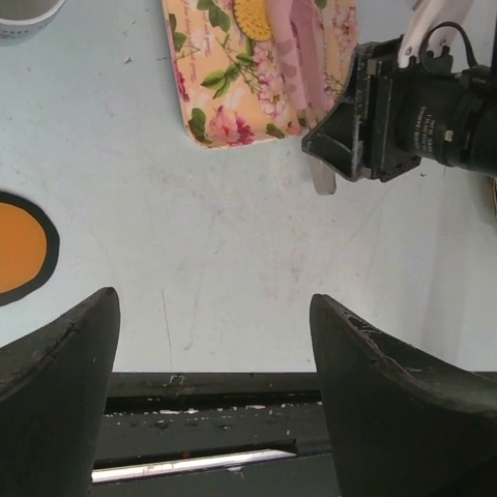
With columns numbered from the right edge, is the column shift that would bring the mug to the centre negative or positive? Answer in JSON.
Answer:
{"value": "negative"}
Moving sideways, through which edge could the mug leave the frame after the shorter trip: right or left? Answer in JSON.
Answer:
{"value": "left"}
